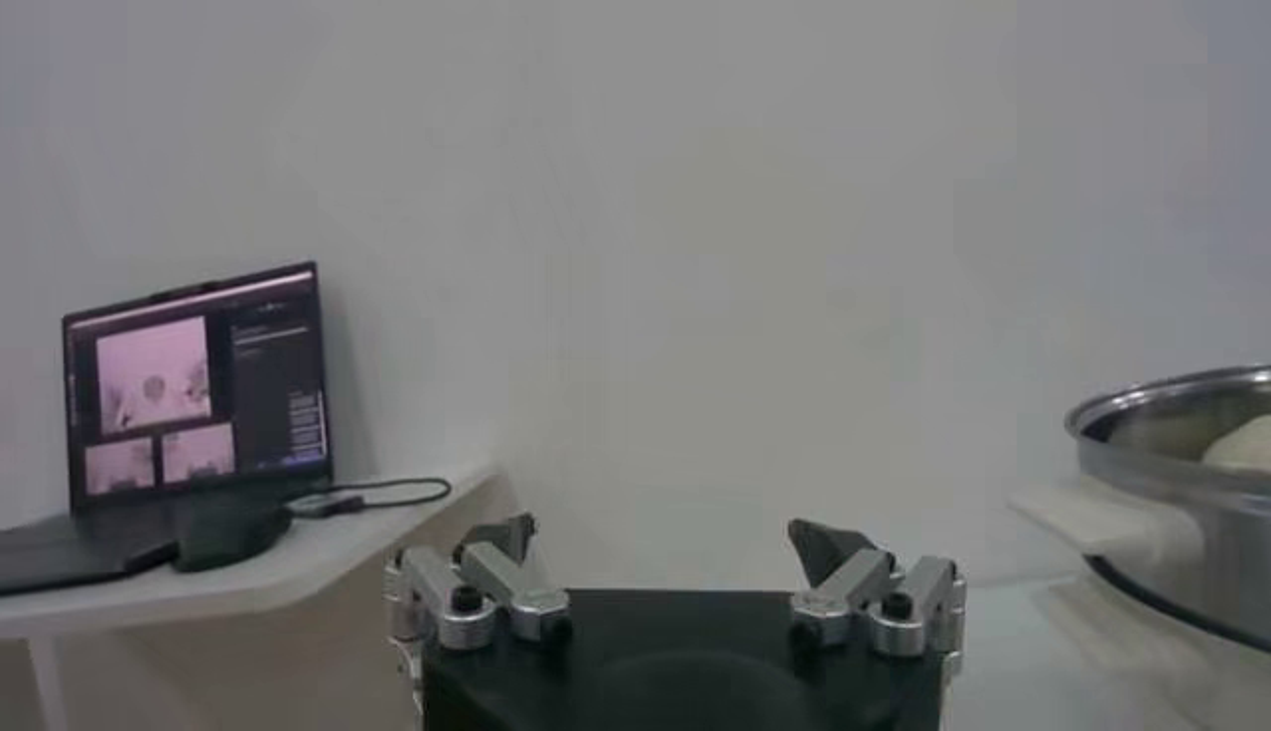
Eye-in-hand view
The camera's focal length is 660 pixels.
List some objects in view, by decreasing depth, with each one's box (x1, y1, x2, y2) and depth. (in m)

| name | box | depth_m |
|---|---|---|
| black laptop | [0, 262, 334, 594] | 0.784 |
| black computer mouse | [173, 505, 292, 572] | 0.475 |
| metal cooking pot | [1013, 366, 1271, 652] | 0.278 |

